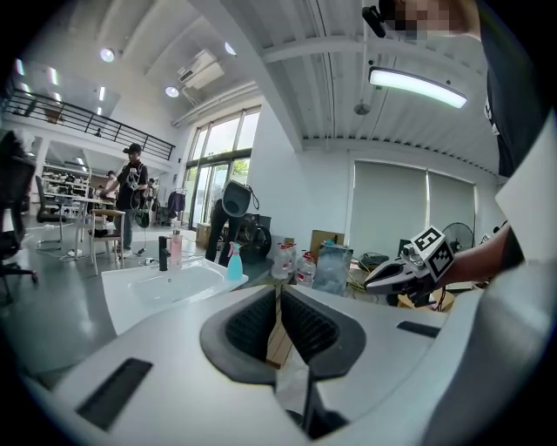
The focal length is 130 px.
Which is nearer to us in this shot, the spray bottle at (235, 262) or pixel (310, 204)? The spray bottle at (235, 262).
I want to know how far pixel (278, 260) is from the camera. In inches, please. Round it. Roughly 82 in.
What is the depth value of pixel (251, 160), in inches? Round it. Roughly 130 in.
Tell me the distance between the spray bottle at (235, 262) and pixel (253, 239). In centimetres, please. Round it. Roughly 156 cm.
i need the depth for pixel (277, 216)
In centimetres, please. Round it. Roughly 299 cm.
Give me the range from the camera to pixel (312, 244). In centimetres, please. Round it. Roughly 266 cm.
